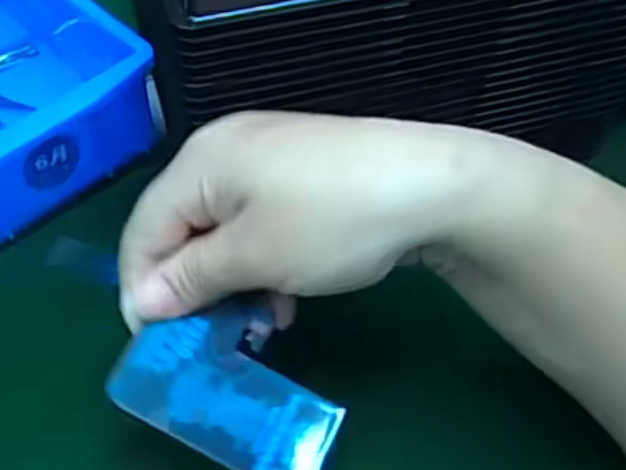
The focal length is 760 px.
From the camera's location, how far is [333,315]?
279 mm

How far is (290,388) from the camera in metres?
0.26

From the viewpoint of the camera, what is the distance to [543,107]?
1.176 ft

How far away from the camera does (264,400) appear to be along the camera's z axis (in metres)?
0.26

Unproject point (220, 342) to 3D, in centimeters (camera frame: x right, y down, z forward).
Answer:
(-3.2, 3.7, 25.9)

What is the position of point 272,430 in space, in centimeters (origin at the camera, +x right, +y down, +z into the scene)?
(-1.4, 6.5, 25.4)

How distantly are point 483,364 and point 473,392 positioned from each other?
1.1 centimetres

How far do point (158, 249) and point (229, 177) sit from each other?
0.04 meters

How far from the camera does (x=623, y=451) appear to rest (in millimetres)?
276

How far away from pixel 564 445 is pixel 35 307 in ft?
0.73

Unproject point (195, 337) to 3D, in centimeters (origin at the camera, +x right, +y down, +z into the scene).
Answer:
(-4.0, 3.5, 25.8)

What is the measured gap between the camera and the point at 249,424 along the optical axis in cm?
25.3

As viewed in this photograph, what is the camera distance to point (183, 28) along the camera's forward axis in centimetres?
26.0

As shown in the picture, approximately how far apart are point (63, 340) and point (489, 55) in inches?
8.49

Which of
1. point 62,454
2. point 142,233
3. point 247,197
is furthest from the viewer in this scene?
point 62,454

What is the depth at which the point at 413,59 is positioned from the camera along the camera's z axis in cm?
30.9

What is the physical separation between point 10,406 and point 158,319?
9.5 centimetres

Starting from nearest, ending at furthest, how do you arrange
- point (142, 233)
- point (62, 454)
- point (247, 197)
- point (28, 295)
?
point (247, 197)
point (142, 233)
point (62, 454)
point (28, 295)

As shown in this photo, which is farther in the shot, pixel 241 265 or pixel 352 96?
pixel 352 96

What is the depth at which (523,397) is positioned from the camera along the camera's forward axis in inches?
10.87

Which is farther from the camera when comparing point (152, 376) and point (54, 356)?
point (54, 356)

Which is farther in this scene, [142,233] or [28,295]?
[28,295]

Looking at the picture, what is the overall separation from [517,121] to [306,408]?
18.0cm
